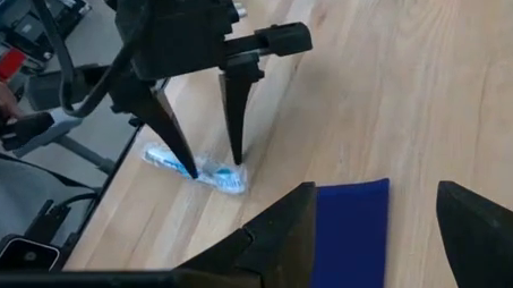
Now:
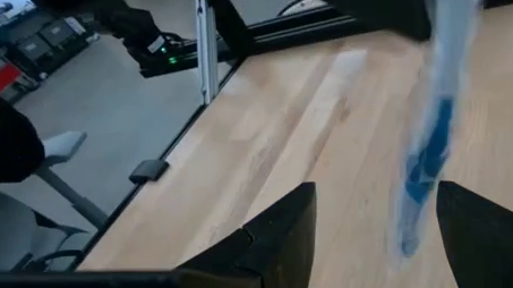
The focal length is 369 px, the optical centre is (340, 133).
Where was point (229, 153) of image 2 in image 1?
[216, 80]
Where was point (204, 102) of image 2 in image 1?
hidden
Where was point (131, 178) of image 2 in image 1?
[131, 122]
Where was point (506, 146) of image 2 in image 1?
[482, 13]
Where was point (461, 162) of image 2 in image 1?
[437, 38]
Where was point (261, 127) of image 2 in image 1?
hidden
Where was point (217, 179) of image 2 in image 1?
[208, 106]
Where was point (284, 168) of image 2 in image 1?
[268, 82]
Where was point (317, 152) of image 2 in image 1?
[297, 60]
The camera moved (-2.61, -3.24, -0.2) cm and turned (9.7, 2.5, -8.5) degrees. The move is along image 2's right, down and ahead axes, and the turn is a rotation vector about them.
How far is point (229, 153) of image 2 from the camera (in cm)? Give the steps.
Match in image 1: (216, 80)
Lens distortion: small
Corrected for the turn = (216, 80) rotated by (-9.7, -2.5, 8.5) degrees = (204, 123)
Parallax in y = 123 - 153 = -30 px
Pixels from centre = 123 - 133 = -10 px
Depth = (focal length · move down - pixels from centre · move ahead) / parallax = (369 · (-3.24) - (-10) · (-0.2)) / (-30) = (-1195.56 - 2) / (-30) = -1197.56 / (-30) = 39.9 cm
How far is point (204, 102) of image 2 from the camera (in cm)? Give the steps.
Match in image 1: hidden, so can't triangulate
Depth ≈ 52.0 cm
